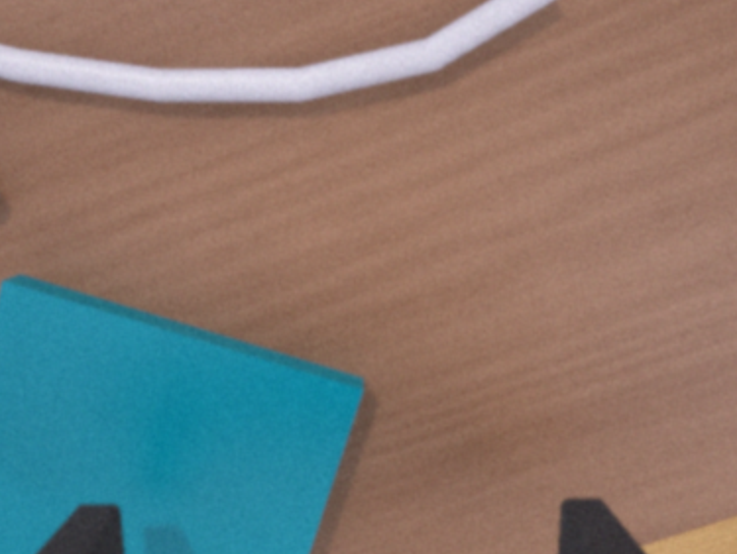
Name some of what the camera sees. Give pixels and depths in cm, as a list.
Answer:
- tile [150, 444]: 13.8 cm

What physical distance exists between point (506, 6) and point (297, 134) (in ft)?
0.154

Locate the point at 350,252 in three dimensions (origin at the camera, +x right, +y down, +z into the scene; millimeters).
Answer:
(-4, -5, 137)

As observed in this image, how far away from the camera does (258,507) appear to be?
0.140 metres

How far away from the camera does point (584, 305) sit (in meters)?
0.140

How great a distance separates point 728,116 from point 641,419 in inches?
2.61

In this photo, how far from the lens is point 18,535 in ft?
0.464

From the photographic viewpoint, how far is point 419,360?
0.466ft

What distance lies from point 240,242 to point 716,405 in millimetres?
109

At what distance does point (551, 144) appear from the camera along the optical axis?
0.437 feet

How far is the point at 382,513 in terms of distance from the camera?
0.149m

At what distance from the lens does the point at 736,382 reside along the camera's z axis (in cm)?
14.3

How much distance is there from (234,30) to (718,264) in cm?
11.1

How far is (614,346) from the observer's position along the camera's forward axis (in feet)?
0.464

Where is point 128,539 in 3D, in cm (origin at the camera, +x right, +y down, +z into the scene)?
(-5.2, 5.7, 14.2)
